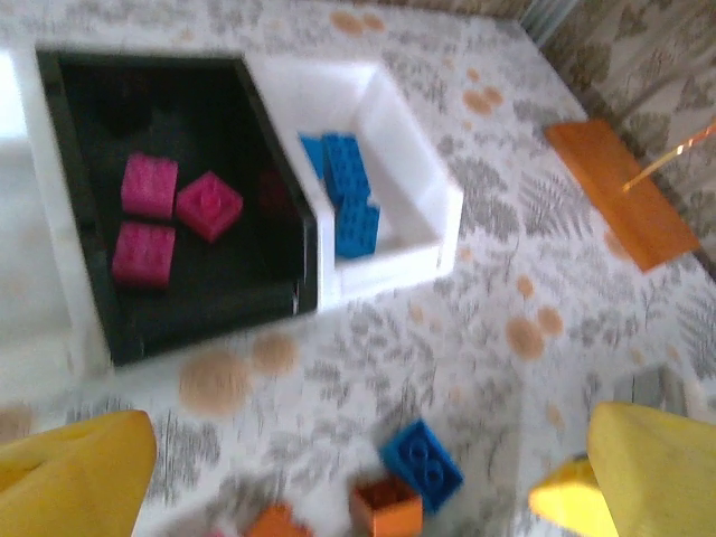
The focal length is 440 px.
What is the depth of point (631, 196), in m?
0.539
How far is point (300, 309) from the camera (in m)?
0.275
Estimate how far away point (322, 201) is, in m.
0.266
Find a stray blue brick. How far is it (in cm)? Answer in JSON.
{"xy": [414, 455], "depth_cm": 27.8}
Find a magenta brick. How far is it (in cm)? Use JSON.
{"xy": [209, 206], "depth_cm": 29.9}
